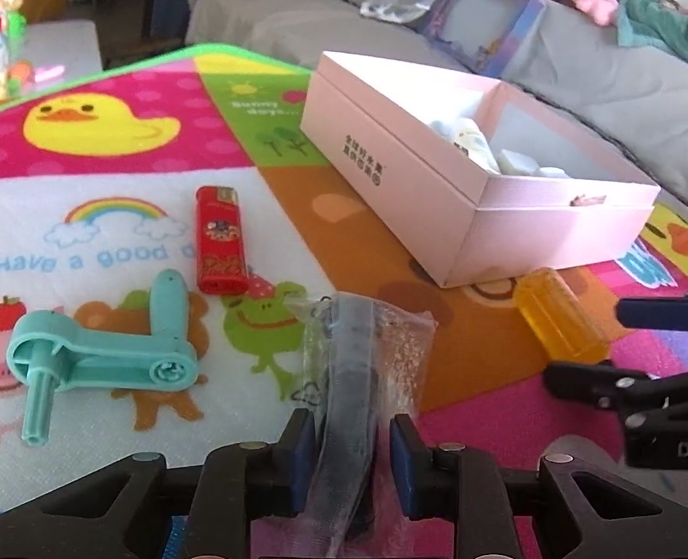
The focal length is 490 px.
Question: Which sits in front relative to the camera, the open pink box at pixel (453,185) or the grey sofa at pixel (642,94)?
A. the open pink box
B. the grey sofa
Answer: A.

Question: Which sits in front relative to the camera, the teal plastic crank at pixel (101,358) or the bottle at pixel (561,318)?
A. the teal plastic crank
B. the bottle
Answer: A.

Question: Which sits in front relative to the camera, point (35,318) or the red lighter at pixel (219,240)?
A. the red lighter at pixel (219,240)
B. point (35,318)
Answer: B.

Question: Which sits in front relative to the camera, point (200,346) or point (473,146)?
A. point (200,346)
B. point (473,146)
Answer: A.

